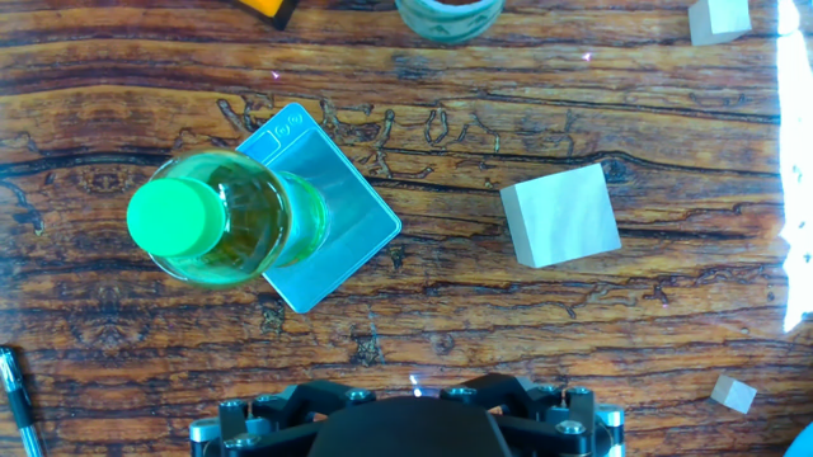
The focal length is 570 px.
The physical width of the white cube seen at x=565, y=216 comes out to 7.4 cm.
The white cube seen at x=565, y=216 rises 6.3 cm from the table.
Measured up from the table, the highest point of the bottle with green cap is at 22.7 cm.
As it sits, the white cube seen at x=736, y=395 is 2.1 cm tall.
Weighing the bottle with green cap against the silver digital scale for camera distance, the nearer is the bottle with green cap.
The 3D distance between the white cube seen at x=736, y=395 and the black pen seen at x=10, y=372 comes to 54.1 cm.
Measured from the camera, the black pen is 42.7 cm away.
